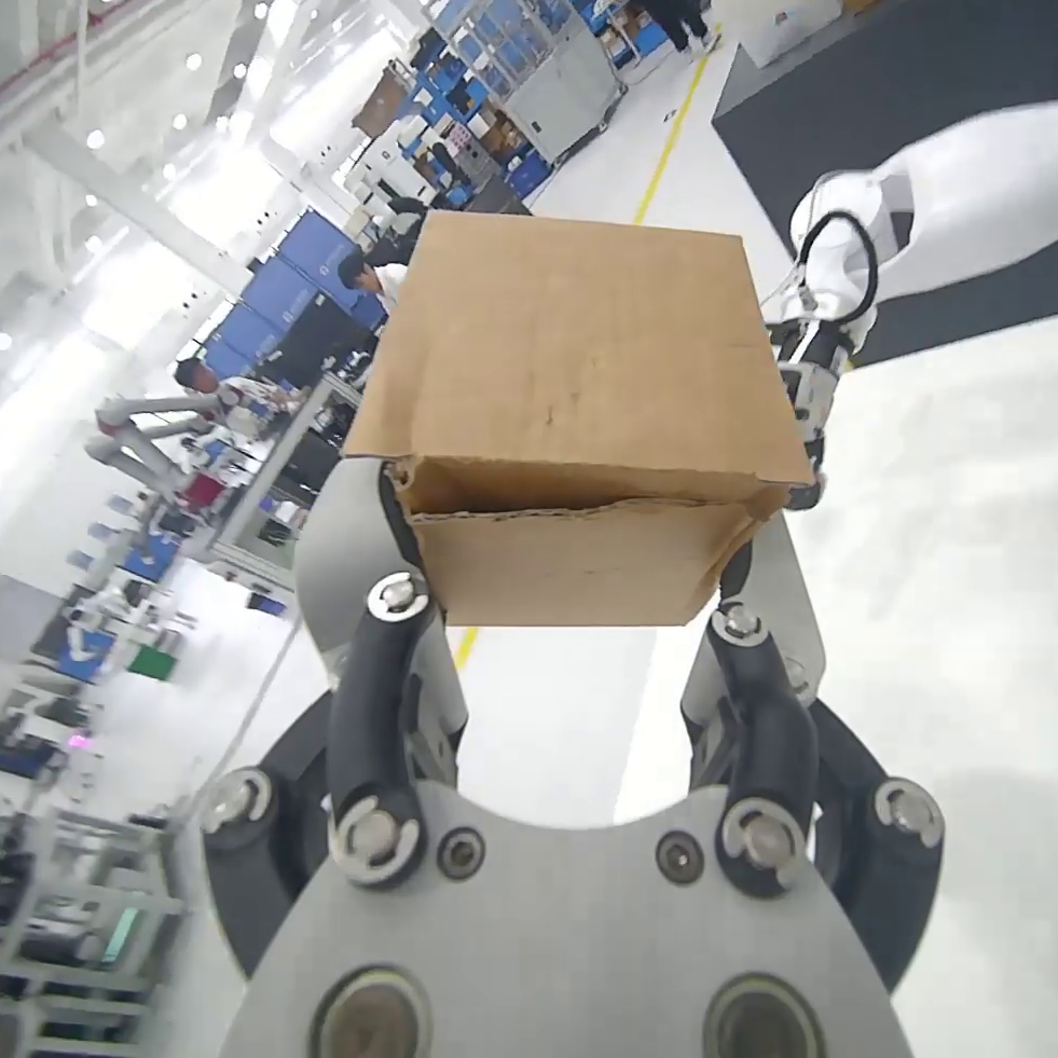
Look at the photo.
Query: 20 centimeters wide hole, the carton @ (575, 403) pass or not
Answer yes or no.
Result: Yes
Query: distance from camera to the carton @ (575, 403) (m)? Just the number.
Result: 0.098
